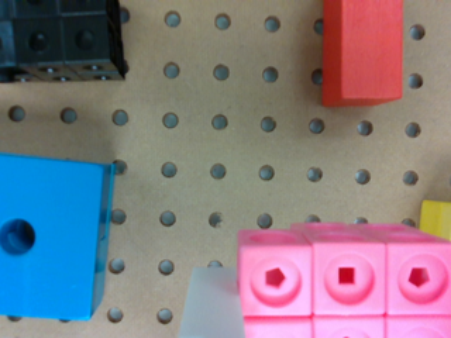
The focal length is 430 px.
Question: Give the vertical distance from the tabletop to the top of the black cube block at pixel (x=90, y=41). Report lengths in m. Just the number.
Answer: 0.040

